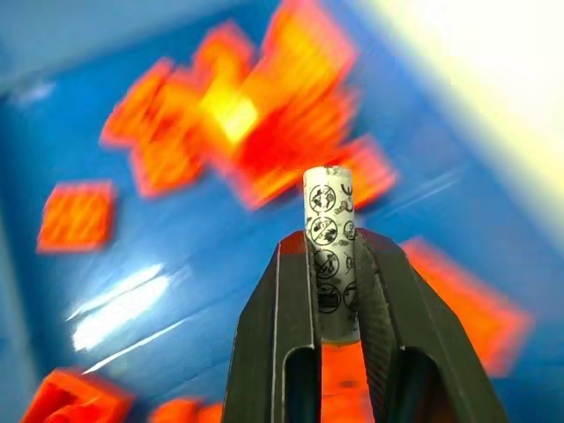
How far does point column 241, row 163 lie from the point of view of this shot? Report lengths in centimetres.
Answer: About 17 cm.
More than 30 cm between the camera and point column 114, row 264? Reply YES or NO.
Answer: NO.
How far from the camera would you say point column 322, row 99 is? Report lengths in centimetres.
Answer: About 18 cm.
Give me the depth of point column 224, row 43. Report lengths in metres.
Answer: About 0.21 m.
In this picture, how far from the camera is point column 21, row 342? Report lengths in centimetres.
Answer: About 15 cm.
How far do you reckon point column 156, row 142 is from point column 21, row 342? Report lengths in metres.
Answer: About 0.11 m.
